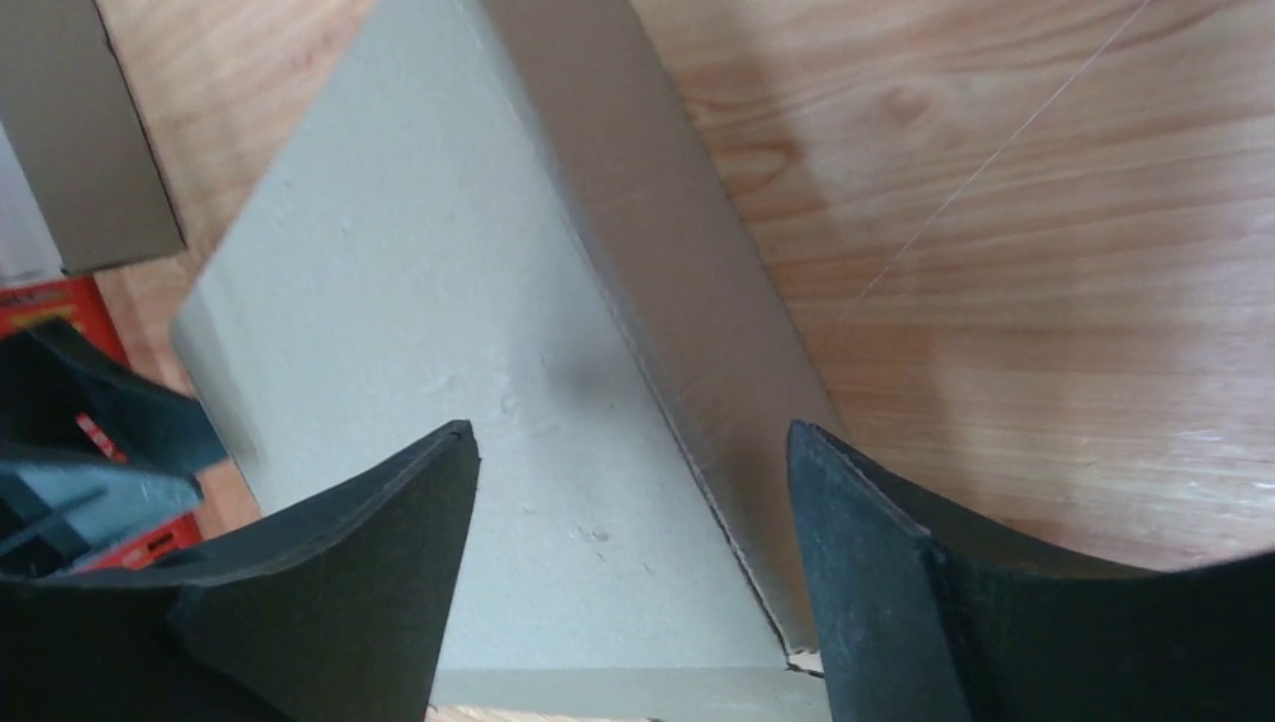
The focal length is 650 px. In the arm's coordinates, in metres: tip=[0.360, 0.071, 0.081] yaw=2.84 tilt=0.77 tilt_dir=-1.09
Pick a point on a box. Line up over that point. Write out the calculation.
Box: at (86, 211)
Spot straight below the gripper: (617, 427)
Gap right in the picture: about -0.382 m
Gap up in the picture: about 0.023 m
Picture right, in the arm's axes = (cos(yaw), sin(yaw)) = (cos(2.84), sin(2.84)) = (-0.955, 0.297)
Picture up, in the arm's axes = (-sin(yaw), cos(yaw)) = (-0.297, -0.955)
Move = gap right * picture right + gap up * picture up = -0.382 * (-0.955, 0.297) + 0.023 * (-0.297, -0.955) = (0.358, -0.135) m
New position = tip + move = (0.360, 0.071) + (0.358, -0.135) = (0.718, -0.064) m
Length of the move = sqrt(0.358^2 + (-0.135)^2) = 0.383 m
Lined up before the move (within 0.02 m)? 0.383 >= 0.02, so no
